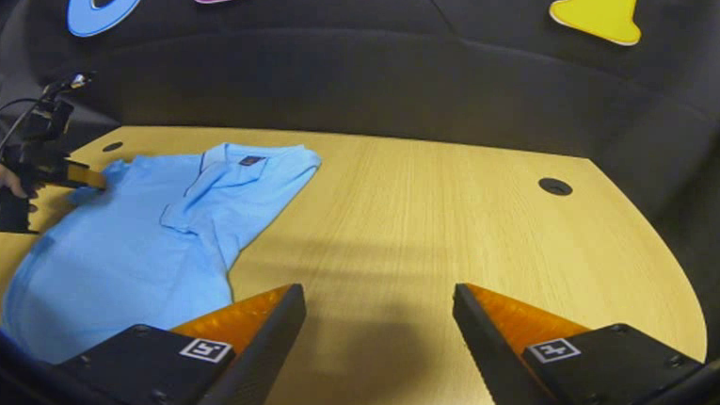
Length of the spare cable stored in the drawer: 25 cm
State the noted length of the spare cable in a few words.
25 cm
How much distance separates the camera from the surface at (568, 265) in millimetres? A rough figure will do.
244 mm
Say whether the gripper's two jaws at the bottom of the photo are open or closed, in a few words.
Open, with a gap between
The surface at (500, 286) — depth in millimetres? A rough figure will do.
235 mm
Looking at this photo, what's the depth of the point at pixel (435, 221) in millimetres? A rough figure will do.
325 mm
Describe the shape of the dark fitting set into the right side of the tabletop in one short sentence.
It is a round disc that looks oval from this angle.
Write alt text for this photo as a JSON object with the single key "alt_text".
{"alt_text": "A light blue collared shirt lies on a wooden table in front of a black backdrop, with a gripper's jaws in the foreground."}
